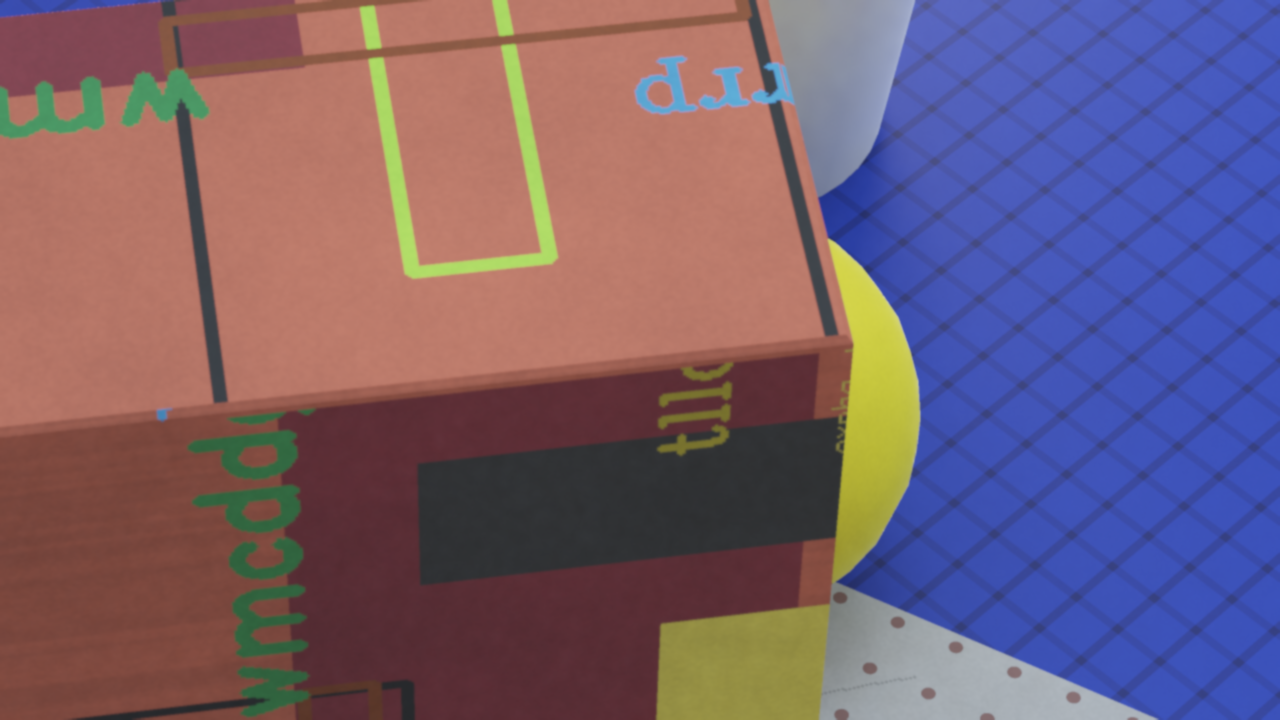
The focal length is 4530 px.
Prompt: distance camera point column 58, row 358
Response: Close to 49.3cm.

Prompt: How far away from the viewer does point column 1250, row 321 sit?
Response: It's 77.4cm away.

Prompt: distance point column 1166, row 252 and point column 58, row 358
Response: I get 33.0cm.

Prompt: I need the depth offset of point column 781, row 21 relative to point column 766, row 365, please.
Response: Point column 781, row 21 is farther by 24.2cm.

Prompt: Distance, point column 781, row 21 to point column 1250, row 321?
Response: approx 10.0cm

Prompt: Is point column 685, row 448 in front of point column 780, row 39, as seen from the camera? Yes or no?
Response: Yes.

